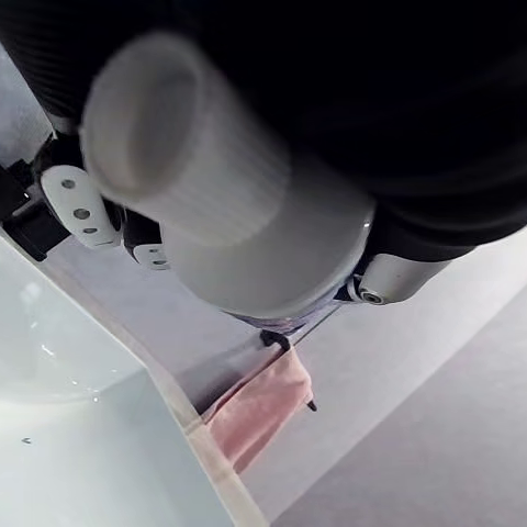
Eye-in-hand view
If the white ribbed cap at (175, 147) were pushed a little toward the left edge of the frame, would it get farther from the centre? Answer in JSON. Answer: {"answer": "yes"}
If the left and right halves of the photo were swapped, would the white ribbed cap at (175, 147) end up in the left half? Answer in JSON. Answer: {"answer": "no"}
